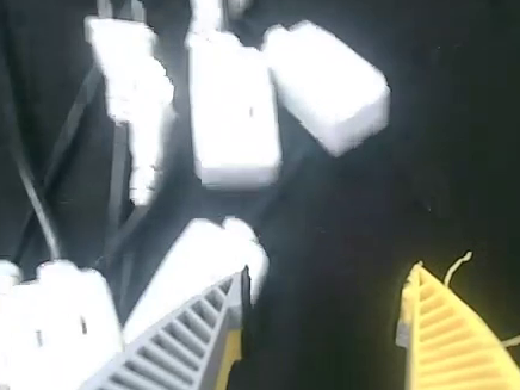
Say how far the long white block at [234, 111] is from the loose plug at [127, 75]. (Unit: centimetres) I get 4.5 cm.
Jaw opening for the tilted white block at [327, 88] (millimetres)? The tilted white block at [327, 88]: about 37 mm.
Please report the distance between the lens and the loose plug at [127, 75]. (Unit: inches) It's about 8.4 in away.
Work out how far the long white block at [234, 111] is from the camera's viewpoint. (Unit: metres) The camera is 0.207 m from the long white block at [234, 111].
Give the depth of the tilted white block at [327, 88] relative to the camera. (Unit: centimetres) Somewhere near 21.3 cm.
